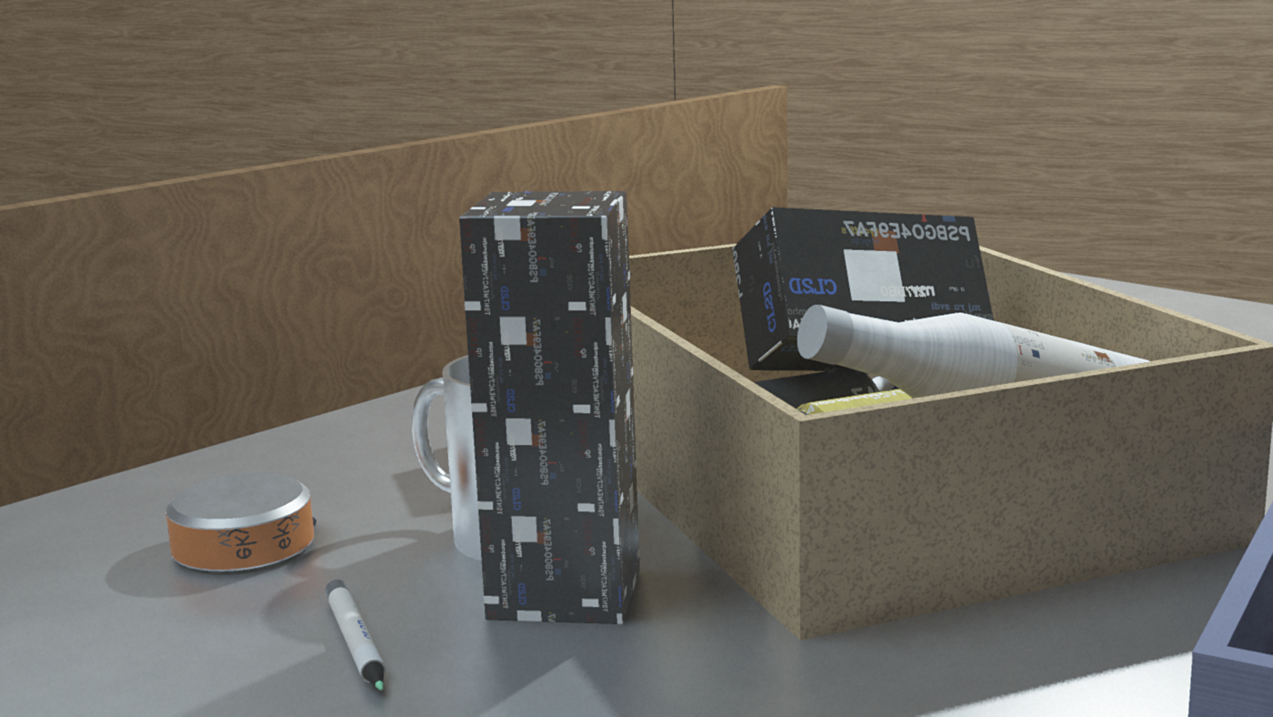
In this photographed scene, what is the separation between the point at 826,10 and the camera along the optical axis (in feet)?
11.38

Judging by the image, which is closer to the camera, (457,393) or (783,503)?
(783,503)

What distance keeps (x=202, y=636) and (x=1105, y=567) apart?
0.50m

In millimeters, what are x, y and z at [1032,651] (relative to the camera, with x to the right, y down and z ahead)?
(201, 149, 788)

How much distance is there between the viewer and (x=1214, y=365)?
86.2 centimetres

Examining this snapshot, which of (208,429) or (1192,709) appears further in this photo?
(208,429)

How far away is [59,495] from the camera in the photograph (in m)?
1.05

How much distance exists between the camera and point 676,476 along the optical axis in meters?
0.95

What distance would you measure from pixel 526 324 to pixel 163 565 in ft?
0.98

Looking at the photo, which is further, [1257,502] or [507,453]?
[1257,502]

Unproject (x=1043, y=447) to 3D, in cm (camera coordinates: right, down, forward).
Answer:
(21.8, 4.7, 83.4)

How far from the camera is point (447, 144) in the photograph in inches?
57.41

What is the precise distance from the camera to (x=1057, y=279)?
1.05 meters

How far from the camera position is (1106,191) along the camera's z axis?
3329 millimetres

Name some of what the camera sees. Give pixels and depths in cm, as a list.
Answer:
- can (240, 523): 90.4 cm
- box (851, 274): 100.4 cm

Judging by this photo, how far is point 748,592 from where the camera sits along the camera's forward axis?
2.841ft

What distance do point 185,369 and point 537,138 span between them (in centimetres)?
42.8

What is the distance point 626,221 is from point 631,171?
809 millimetres
